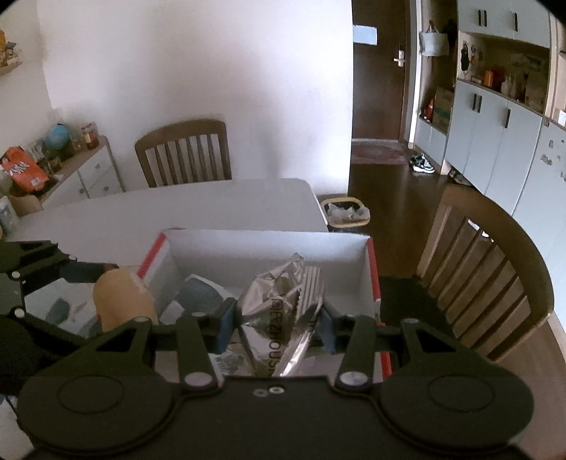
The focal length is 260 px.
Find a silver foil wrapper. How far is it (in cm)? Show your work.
Location: (279, 305)
Edges: (238, 302), (313, 326)
Size in the image = √((313 − 238)² + (326 − 302)²) = 79 px
Actual size ≈ 4.0 cm
Depth = focal length × actual size ÷ size in the image = 260 × 4.0 ÷ 79 = 13.2 cm
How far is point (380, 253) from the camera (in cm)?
151.4
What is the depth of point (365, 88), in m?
2.379
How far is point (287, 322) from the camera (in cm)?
12.4
